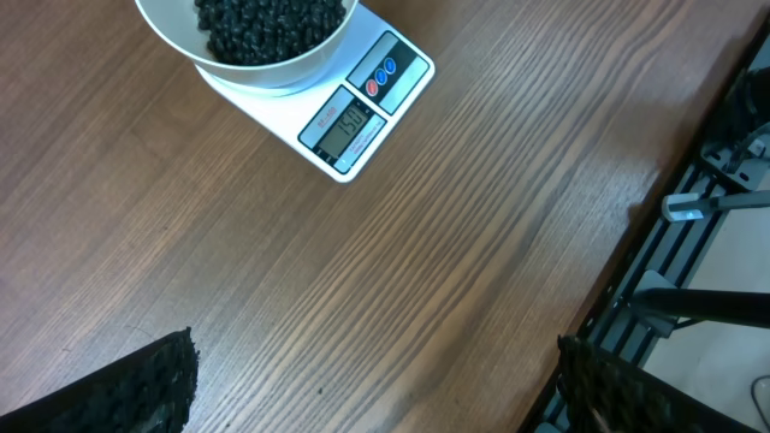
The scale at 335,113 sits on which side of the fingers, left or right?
left
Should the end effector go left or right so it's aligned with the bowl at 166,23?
left
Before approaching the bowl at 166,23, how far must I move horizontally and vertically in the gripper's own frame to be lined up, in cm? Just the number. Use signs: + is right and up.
(-16.4, 7.6)
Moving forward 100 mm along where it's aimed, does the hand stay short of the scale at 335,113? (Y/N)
Y
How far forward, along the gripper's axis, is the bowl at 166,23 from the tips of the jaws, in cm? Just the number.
25.1
